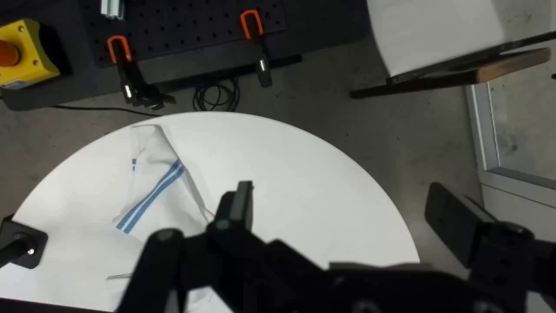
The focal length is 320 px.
Operator: Locate the floor and estimate the distance from the camera (mm). Don't guess: give "missing" if it isn't shown.
Robot: <369, 121>, 1359 millimeters
